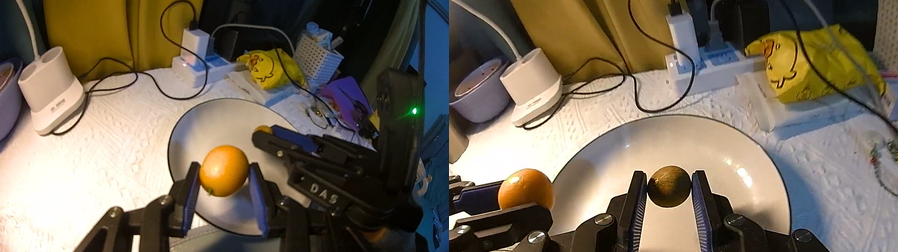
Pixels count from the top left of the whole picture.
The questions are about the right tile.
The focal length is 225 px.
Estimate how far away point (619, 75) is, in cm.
34.3
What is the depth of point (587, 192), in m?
0.176
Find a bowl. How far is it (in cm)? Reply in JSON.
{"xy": [480, 91], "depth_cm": 27.3}
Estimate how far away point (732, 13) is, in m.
0.232
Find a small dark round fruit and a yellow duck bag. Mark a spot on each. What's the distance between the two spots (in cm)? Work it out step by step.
Small dark round fruit: at (669, 186), depth ≈ 11.4 cm
Yellow duck bag: at (826, 56), depth ≈ 16.0 cm
Gap in the image plane ≈ 16.8 cm
Depth gap = 16.0 - 11.4 = 4.6 cm
Distance = √(gap in the image plane² + depth gap²) = √(16.8² + 4.6²) = 17.4 cm
